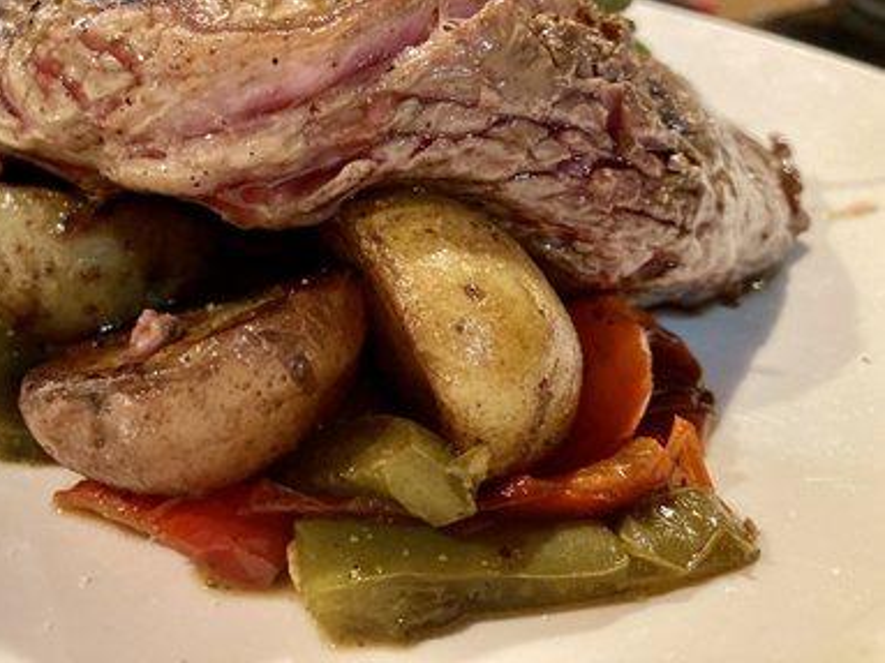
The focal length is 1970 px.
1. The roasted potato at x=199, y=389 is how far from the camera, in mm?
261 millimeters.
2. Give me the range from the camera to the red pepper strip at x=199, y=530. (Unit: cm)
26.2 centimeters.
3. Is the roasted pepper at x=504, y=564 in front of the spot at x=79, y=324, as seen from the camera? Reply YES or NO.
YES.
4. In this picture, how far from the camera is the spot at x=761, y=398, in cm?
30.0 centimeters.
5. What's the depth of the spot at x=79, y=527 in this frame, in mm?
267 millimeters.
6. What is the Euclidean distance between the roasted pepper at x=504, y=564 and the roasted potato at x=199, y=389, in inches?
1.8 inches.
